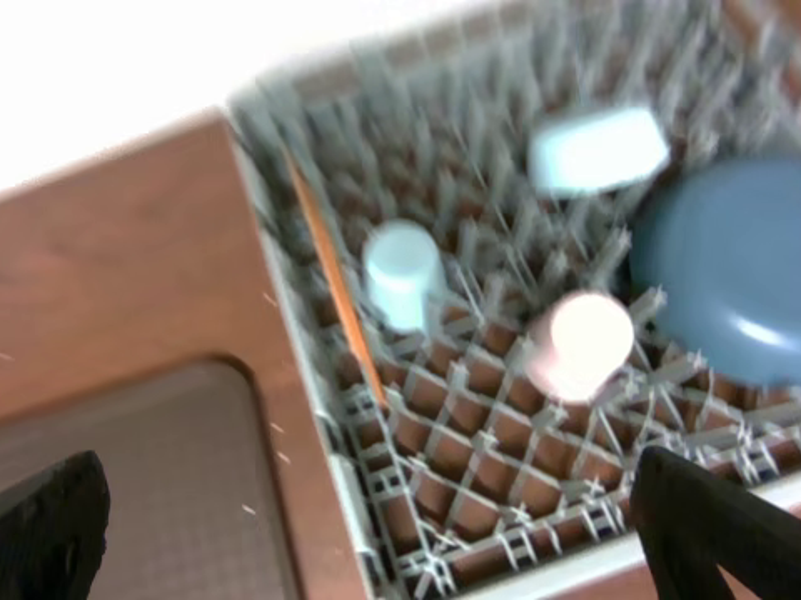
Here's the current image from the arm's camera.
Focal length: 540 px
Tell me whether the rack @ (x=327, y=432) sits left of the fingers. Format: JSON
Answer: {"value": true}
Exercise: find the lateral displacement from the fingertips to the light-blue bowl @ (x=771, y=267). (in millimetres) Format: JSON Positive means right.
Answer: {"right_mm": 298}
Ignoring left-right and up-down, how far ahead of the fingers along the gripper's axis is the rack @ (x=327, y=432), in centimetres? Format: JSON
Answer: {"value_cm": 24.4}
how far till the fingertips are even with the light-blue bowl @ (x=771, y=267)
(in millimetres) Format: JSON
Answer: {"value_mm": 293}
